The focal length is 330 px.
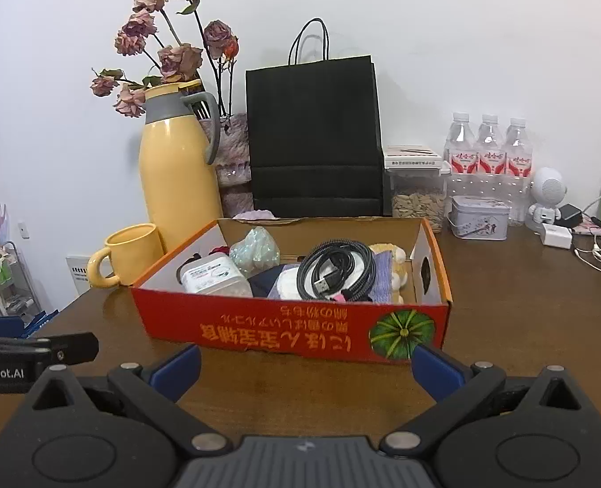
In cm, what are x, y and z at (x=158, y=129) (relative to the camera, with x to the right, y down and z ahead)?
(-23.8, -19.4, 49.7)

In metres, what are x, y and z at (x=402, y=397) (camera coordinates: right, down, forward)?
(0.086, 0.128, 0.247)

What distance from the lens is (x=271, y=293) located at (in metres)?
0.369

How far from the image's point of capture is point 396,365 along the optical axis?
0.930ft

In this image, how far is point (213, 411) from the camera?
0.251m

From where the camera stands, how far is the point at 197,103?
59.0 cm

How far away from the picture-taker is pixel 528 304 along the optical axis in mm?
340

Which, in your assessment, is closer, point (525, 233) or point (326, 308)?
point (326, 308)

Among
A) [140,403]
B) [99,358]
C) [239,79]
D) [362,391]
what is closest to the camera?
[140,403]

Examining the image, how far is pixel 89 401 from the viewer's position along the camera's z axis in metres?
0.060

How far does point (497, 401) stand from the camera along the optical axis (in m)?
0.072

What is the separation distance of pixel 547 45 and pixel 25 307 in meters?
2.273

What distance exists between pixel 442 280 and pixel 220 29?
1.741 feet

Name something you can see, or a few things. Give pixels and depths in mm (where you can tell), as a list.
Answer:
- white plastic bottle (213, 276): 341 mm
- red cardboard box (264, 327): 299 mm
- tall yellow thermos (176, 167): 510 mm
- pale green crinkled packet (258, 245): 423 mm
- tin (479, 216): 519 mm
- coiled black cable (337, 269)

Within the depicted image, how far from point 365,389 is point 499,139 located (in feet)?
1.852

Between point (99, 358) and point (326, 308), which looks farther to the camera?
point (99, 358)

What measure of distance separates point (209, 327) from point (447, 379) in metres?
0.265

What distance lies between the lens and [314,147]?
0.593 metres
